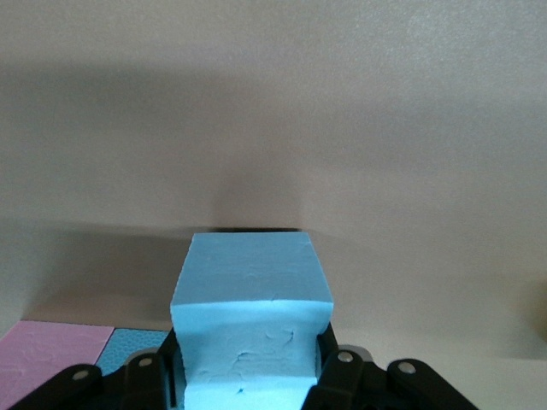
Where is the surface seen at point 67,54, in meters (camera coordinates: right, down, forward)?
(-0.093, -0.069, 0.147)

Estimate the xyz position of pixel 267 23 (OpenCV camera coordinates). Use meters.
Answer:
(-0.004, -0.080, 0.143)

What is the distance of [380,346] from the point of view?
0.724ft

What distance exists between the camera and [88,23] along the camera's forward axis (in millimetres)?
142

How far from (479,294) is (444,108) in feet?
0.394

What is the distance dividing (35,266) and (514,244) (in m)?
0.281

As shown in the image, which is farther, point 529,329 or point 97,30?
point 529,329

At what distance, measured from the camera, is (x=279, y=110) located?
158mm

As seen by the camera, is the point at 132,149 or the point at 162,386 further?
the point at 132,149

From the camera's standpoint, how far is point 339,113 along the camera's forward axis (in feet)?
0.521

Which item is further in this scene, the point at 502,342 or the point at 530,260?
the point at 502,342

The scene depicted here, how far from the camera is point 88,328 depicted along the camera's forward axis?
0.211 m

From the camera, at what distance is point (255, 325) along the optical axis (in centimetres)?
12.8

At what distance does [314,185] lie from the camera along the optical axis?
17.4 cm

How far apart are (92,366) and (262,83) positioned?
0.131m

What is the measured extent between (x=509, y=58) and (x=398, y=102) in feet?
0.170

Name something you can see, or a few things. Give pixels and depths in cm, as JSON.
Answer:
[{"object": "light blue block", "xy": [251, 316], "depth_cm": 12.7}]

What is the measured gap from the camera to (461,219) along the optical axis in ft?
0.598
